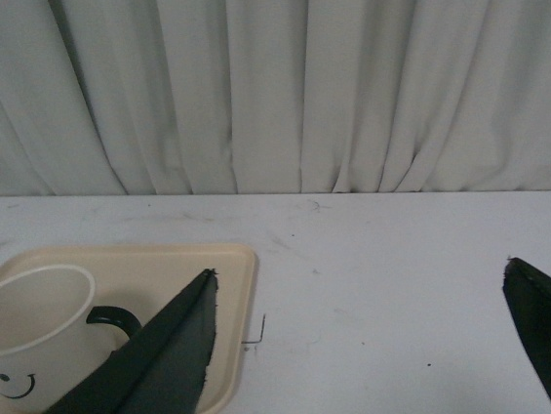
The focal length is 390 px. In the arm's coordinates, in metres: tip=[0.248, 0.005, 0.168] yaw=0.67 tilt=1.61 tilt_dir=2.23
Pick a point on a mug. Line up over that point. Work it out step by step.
Mug: pixel (53, 345)
Spot straight below the gripper: below the picture
Gap right in the picture: about -0.206 m
Gap up in the picture: about 0.122 m
Picture right, in the arm's axes = (cos(yaw), sin(yaw)) = (cos(0.67), sin(0.67)) = (0.784, 0.621)
Picture up, in the arm's axes = (-sin(yaw), cos(yaw)) = (-0.621, 0.784)
Move = gap right * picture right + gap up * picture up = -0.206 * (0.784, 0.621) + 0.122 * (-0.621, 0.784) = (-0.237, -0.032) m
Target = tip + move = (0.248, 0.005) + (-0.237, -0.032) = (0.011, -0.027) m
Length of the move = sqrt((-0.237)^2 + (-0.032)^2) = 0.239 m
Lined up already (within 0.02 m)? 0.239 >= 0.02, so no
